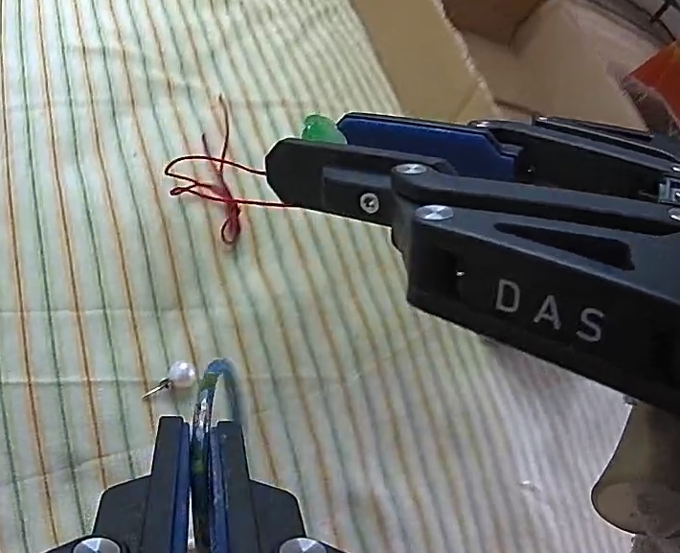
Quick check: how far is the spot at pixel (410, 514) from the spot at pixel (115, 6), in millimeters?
267 mm
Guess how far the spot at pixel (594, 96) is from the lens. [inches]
15.2 in
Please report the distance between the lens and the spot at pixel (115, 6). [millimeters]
258 mm
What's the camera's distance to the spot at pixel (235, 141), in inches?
9.8 in
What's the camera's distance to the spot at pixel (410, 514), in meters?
0.209 m
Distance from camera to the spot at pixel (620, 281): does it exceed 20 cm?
no
